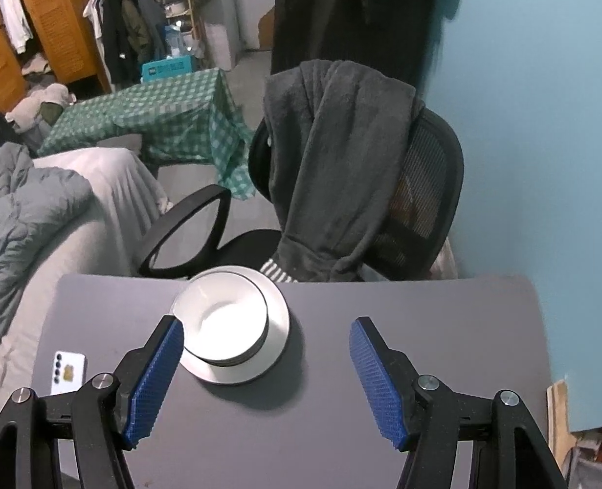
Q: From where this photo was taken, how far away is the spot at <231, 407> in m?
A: Around 0.36 meters.
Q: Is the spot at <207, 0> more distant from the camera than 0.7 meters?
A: Yes.
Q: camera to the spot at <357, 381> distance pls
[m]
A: Around 0.38 meters.
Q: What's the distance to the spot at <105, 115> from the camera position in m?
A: Around 1.28 meters.
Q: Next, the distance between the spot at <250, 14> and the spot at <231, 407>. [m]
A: Around 2.78 meters.
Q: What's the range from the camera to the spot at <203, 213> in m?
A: Around 1.35 meters.
